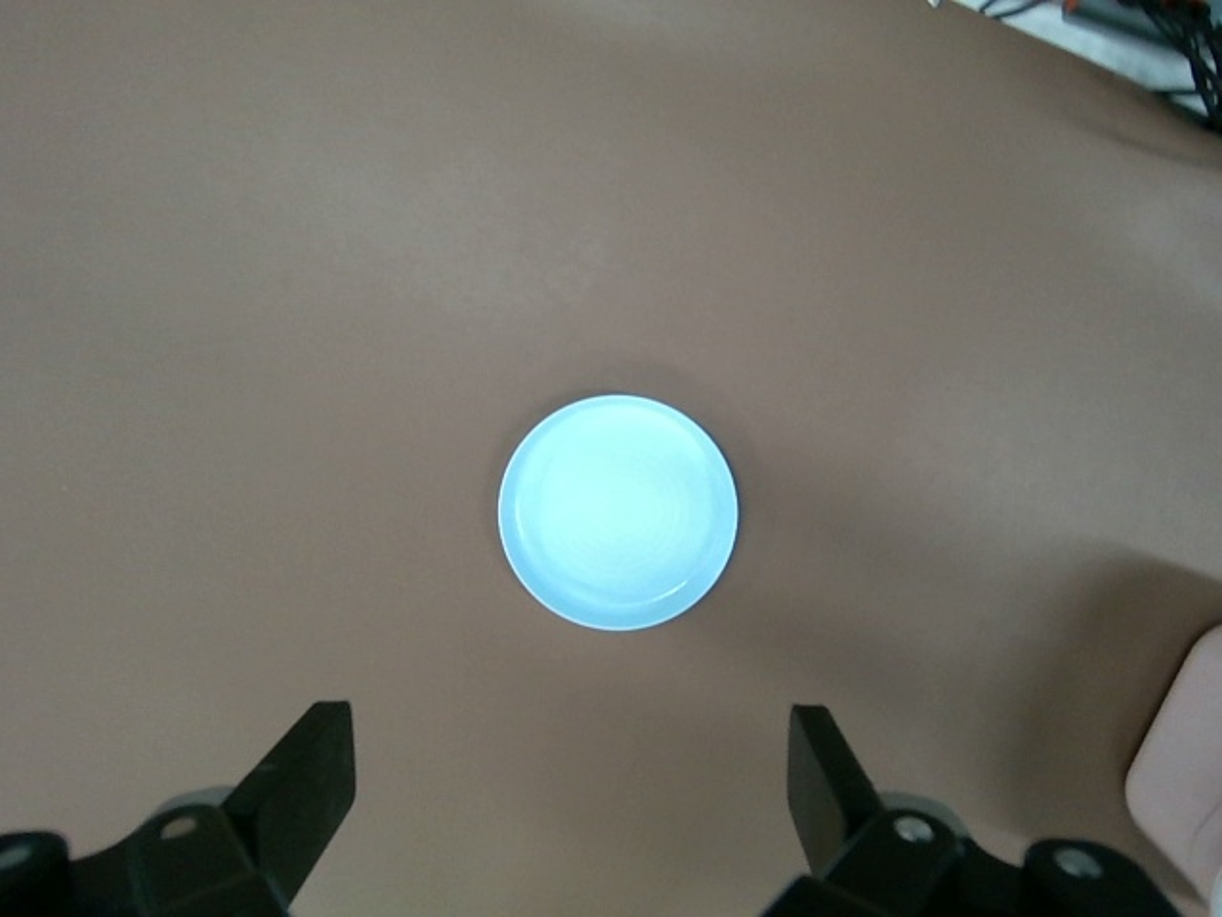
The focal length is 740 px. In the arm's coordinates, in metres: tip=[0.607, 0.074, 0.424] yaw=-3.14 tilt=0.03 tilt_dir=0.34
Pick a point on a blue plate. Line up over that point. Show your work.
Blue plate: pixel (619, 511)
Where the gripper would land: (619, 492)
Gap right in the picture ≈ 0.000 m
Gap up in the picture ≈ -0.014 m
Picture right, in the arm's axes = (cos(yaw), sin(yaw)) = (cos(-3.14), sin(-3.14)) = (-1.000, -0.002)
Picture up, in the arm's axes = (-sin(yaw), cos(yaw)) = (0.002, -1.000)
Move = gap right · picture right + gap up · picture up = 0.000 · (-1.000, -0.002) + (-0.014) · (0.002, -1.000) = (0.000, 0.014) m
Goal = tip + move = (0.607, 0.074) + (0.000, 0.014) = (0.607, 0.088) m
Distance to move = √(0.000² + 0.014²) = 0.014 m
Lined up before the move (within 0.02 m)? 0.014 < 0.02, so yes
